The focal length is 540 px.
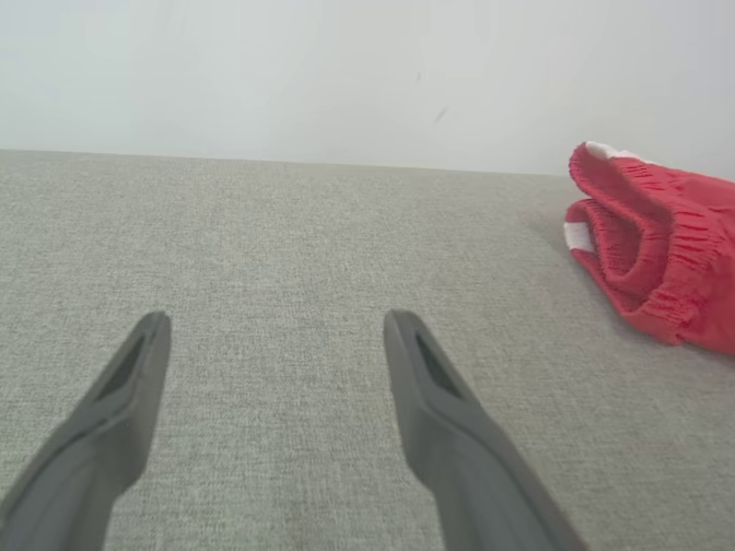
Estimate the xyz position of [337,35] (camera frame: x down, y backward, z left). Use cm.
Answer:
(-23.7, -54.2, 3.1)

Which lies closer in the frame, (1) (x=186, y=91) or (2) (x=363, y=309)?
(2) (x=363, y=309)

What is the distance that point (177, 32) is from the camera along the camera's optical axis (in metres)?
0.50

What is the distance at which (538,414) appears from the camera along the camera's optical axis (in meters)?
0.22

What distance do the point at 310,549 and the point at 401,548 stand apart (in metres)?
0.03

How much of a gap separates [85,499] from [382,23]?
1.835ft

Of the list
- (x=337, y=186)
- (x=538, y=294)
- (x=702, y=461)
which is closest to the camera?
(x=702, y=461)

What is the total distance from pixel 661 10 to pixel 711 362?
1.572ft

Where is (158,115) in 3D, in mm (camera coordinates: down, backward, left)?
(-168, -535, 217)

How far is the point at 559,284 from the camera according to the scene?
29.9cm

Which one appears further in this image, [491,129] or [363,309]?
[491,129]

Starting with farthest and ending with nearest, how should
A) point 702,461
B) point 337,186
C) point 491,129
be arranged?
point 491,129 > point 337,186 > point 702,461

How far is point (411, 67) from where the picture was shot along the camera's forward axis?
1.888 ft

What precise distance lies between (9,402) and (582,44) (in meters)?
0.62

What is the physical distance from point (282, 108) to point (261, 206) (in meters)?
0.27

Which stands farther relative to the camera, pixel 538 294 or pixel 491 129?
pixel 491 129

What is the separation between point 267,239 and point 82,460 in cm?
22.8

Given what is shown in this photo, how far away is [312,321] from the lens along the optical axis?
0.776 ft

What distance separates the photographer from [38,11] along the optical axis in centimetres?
46.3

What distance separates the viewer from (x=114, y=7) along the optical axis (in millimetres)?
479

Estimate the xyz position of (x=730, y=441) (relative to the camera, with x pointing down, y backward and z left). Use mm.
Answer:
(67, -229, -143)

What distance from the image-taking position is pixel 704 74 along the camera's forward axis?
2.142ft

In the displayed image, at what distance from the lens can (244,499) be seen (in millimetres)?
163
